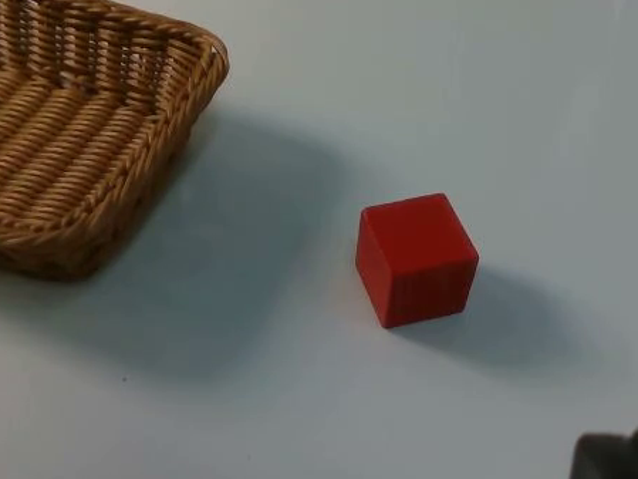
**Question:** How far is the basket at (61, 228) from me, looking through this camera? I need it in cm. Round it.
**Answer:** 45 cm

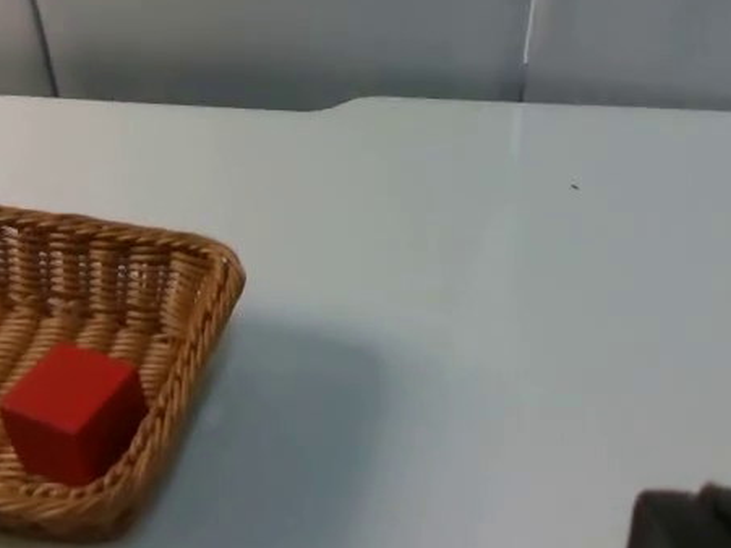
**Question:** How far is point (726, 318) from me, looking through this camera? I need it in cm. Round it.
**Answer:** 62 cm

